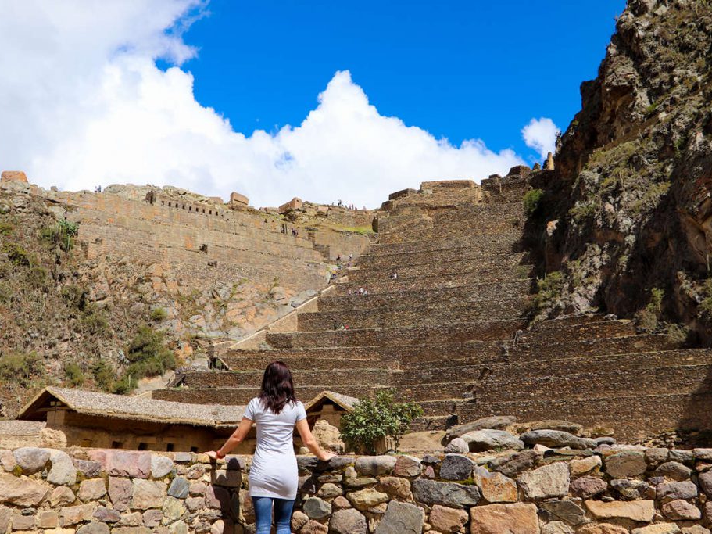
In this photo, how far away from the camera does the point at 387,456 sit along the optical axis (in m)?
6.65

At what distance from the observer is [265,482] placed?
6219 millimetres

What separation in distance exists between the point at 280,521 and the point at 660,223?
75.0 ft

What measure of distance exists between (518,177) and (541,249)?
48.0ft

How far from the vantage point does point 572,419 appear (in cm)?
2150

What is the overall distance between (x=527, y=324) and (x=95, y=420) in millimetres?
17608

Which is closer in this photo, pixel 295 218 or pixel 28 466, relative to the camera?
pixel 28 466

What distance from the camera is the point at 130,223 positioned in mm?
39061

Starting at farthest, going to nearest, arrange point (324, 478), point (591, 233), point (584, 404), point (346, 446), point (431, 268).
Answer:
point (431, 268), point (591, 233), point (584, 404), point (346, 446), point (324, 478)

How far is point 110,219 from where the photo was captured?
38.6 m

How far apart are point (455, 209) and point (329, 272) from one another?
9.22m

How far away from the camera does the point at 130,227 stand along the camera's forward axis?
38813 millimetres

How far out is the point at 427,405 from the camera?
25325mm

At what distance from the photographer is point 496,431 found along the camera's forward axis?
7465 mm

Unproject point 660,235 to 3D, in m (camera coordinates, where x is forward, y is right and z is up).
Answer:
(26.11, 9.98, 1.03)

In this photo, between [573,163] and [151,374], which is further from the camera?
[573,163]

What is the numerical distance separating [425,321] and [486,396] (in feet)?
33.7

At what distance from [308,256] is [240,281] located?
24.9 feet

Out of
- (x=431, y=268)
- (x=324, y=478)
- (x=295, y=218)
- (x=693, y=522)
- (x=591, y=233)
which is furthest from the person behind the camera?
(x=295, y=218)

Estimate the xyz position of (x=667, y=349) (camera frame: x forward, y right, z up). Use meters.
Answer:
(22.56, 8.82, -2.33)

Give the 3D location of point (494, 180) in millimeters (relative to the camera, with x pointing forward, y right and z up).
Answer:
(52636, 9185, 5761)

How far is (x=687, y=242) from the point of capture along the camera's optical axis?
23958 mm

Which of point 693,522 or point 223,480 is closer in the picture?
point 693,522
